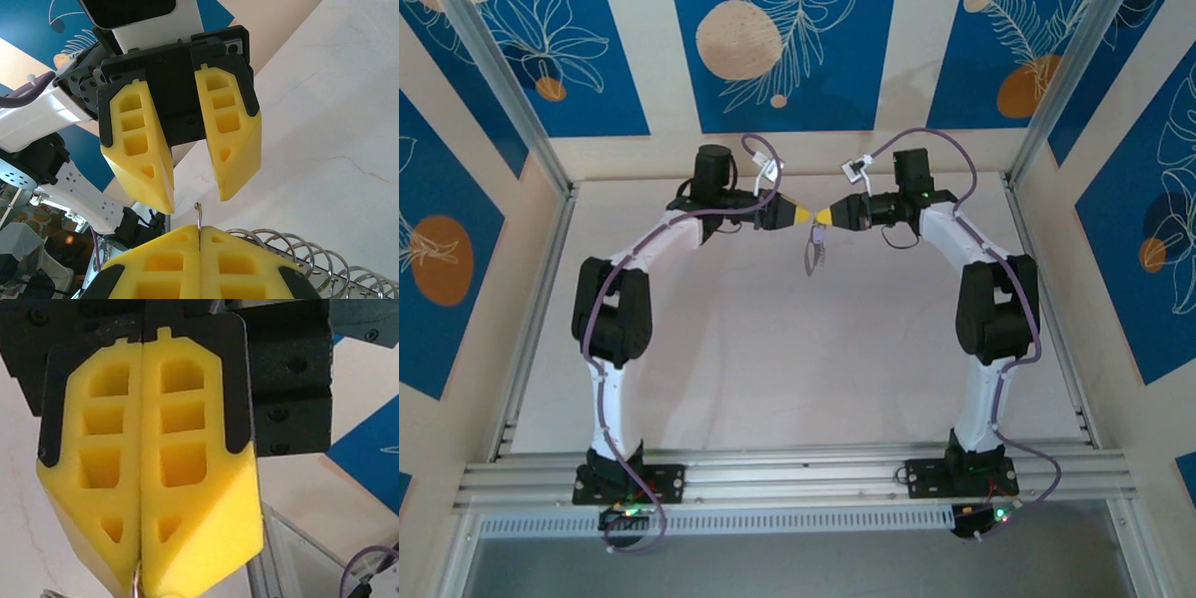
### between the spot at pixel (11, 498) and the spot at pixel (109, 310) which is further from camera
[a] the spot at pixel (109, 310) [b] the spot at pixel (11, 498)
b

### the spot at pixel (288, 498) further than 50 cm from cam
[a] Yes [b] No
a

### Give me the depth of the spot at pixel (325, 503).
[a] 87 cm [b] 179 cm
a

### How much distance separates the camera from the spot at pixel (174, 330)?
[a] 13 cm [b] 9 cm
a

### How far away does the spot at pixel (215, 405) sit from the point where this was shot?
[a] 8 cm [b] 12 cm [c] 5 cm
b

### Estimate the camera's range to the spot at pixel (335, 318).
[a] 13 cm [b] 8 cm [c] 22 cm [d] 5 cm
c

